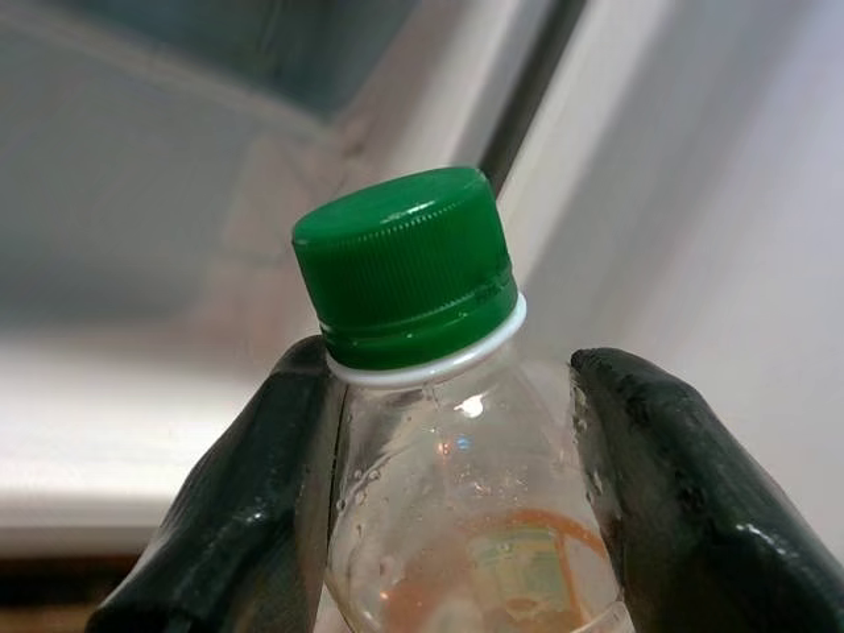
Edge to edge, the green cap spans 2.8 centimeters.
